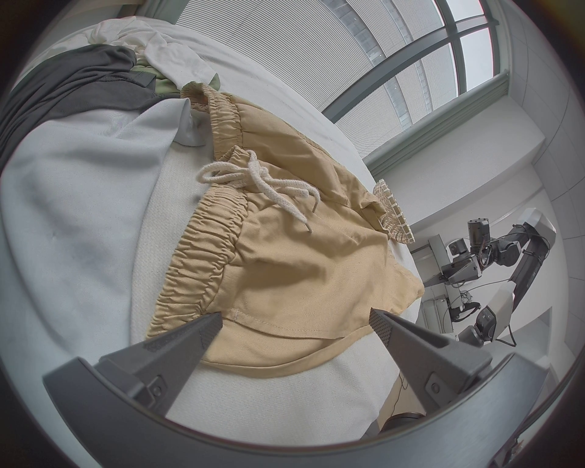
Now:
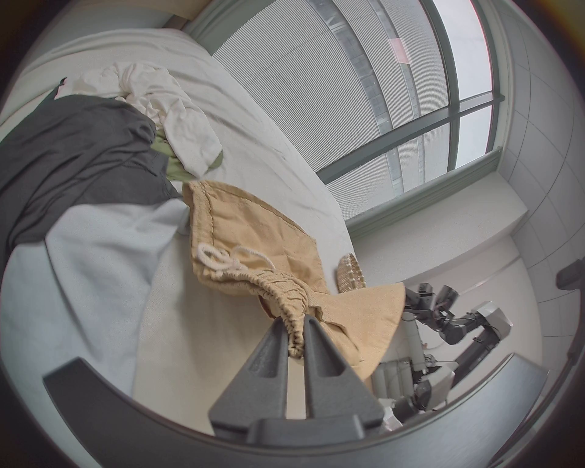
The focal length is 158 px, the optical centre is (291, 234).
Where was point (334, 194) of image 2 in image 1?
[343, 132]
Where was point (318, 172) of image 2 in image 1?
[321, 112]
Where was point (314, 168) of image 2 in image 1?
[317, 108]
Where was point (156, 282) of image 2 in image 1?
[154, 208]
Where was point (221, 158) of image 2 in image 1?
[218, 82]
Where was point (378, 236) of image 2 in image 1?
[399, 172]
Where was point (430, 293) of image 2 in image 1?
moved
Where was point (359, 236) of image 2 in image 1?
[378, 175]
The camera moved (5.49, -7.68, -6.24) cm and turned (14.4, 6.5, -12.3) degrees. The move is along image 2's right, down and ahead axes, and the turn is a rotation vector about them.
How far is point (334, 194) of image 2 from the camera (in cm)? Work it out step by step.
Same point in image 1: (343, 132)
Lens distortion: too large to triangulate
Depth ~ 163.7 cm
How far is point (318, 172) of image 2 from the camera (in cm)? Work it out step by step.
Same point in image 1: (321, 112)
Lens distortion: too large to triangulate
Depth ~ 149.4 cm
